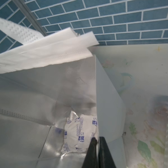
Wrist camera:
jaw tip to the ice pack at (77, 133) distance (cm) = 25.6
